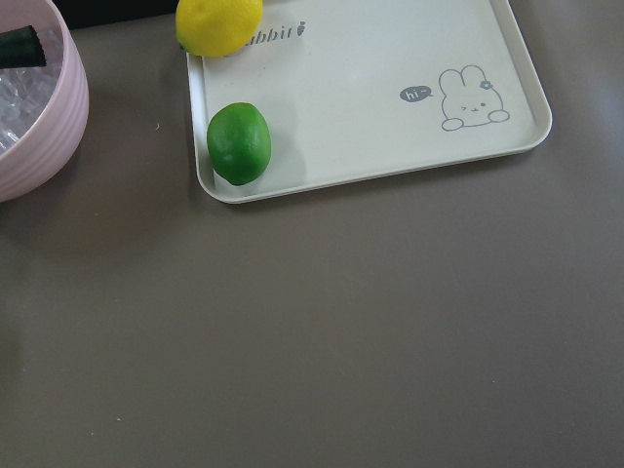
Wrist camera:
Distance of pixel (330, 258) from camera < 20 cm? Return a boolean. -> False
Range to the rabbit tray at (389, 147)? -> Approximately 39.8 cm.
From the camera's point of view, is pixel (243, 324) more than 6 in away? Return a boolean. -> True
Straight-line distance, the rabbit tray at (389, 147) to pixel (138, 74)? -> It comes to 25.5 cm.
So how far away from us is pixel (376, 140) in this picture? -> About 40.1 cm from the camera.
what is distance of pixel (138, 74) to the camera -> I'd say 44.4 cm.
